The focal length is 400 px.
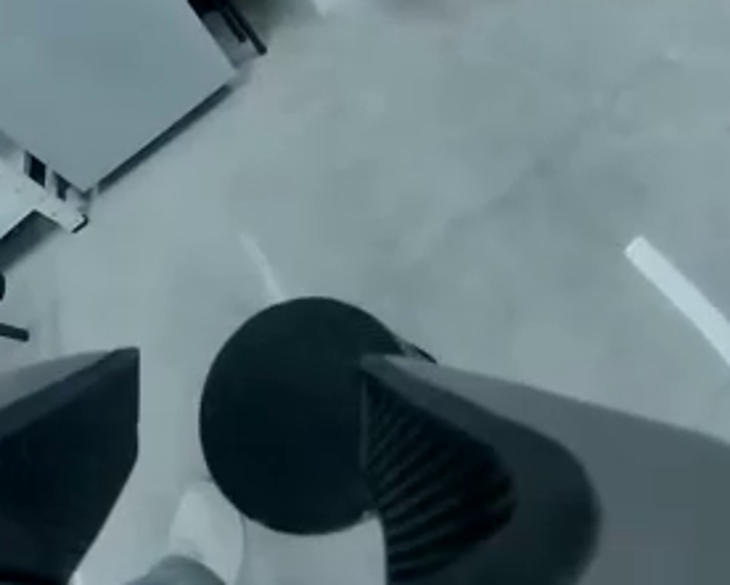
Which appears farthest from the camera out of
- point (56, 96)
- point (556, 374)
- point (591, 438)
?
point (56, 96)

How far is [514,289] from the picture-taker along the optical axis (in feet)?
1.881

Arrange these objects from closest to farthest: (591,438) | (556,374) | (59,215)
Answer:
(591,438), (556,374), (59,215)

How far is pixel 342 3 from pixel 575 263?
0.838 meters

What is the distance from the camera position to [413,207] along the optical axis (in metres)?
0.650

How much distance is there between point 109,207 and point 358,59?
72.2 centimetres

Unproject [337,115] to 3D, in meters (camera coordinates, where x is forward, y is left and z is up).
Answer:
(0.754, 0.045, 0.351)

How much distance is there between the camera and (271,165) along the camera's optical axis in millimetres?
761

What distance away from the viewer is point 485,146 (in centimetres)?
64.7

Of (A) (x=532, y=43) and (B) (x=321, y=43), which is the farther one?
(B) (x=321, y=43)

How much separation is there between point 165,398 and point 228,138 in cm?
56.6

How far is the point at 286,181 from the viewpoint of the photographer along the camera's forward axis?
739 mm

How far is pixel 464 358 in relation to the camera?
564 millimetres

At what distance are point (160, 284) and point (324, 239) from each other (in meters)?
0.351

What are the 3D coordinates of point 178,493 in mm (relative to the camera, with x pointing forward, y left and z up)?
(595, 271, -335)

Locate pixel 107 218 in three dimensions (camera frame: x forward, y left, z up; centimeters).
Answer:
(85.1, 63.5, 15.6)

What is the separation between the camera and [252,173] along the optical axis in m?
0.769

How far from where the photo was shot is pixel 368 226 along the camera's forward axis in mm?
664

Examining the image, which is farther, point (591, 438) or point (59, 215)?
point (59, 215)

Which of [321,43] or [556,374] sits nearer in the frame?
[556,374]

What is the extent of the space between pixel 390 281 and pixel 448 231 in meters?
0.117

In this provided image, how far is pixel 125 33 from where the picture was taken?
1.913ft

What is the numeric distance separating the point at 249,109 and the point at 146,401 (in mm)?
662
